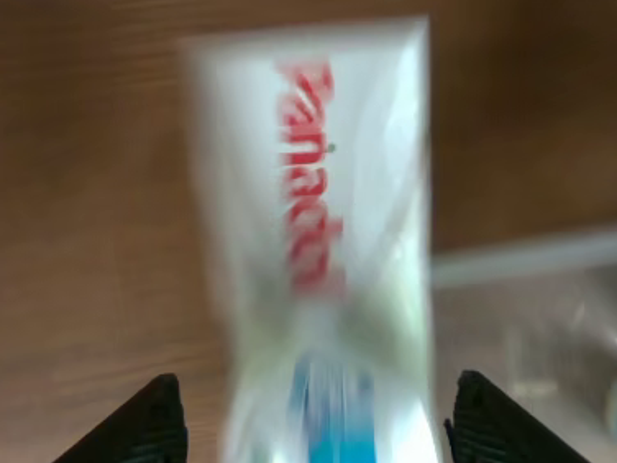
(1) How far back from the lens is the surface at [197, 430]? Reply in plain English.
Solution: It's roughly 28.0 centimeters from the lens.
(2) The surface at [481, 284] closer than 40 centimeters to the lens?
Solution: yes
(3) Depth of the surface at [537, 381] from the viewer? Reply in plain English.
Solution: About 27.9 centimeters.
(4) What's the distance from my viewpoint to the surface at [40, 365]? Reply in plain English.
Solution: Somewhere near 28.1 centimeters.
(5) how far away is the surface at [69, 342] from the camera in this shot
Reply in plain English.
Solution: Depth: 28.0 centimeters.
(6) From this vantage point, how far off is the surface at [435, 94]? Reply in plain English.
Solution: Maybe 27.8 centimeters.
(7) Tell me the distance from the viewpoint to the surface at [481, 18]. Reply in plain English.
Solution: 27.7 centimeters or so.
(8) The surface at [197, 430] is how far from the surface at [481, 18]? Reply in plain English.
Solution: Best guess: 26.3 centimeters.
